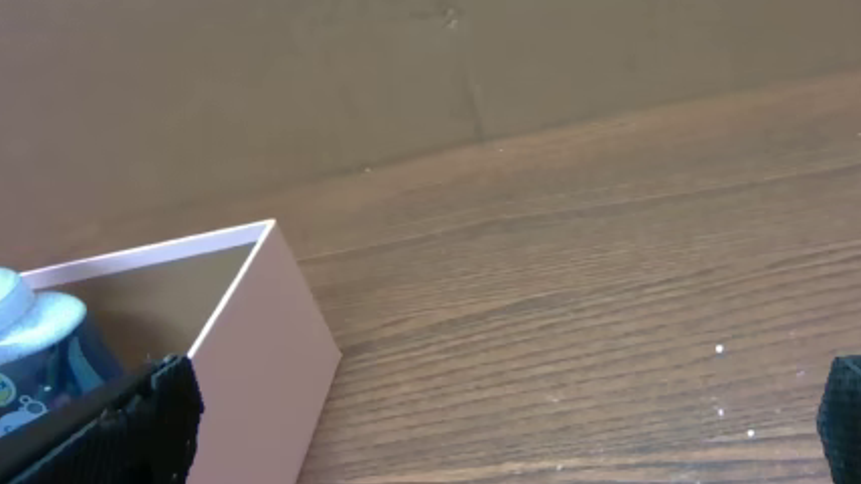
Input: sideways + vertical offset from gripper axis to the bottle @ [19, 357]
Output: 24.9 cm to the left, then 16.3 cm down
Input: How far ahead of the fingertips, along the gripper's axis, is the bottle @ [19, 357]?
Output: 18.6 cm
